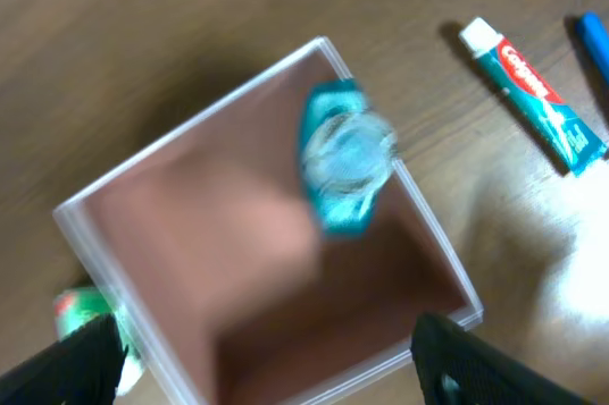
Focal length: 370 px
Input: Would a move to the left bring the gripper in line with the toothpaste tube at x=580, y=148?
A) No B) Yes
Output: A
Input: Give me the fingertip distance to the container at x=274, y=308.
A) 4.3 inches B) 1.0 inches C) 9.1 inches D) 2.1 inches
Output: C
Input: How far does the hand need to go straight ahead to be even with the toothpaste tube?
A) 7.8 inches B) 4.2 inches
Output: A
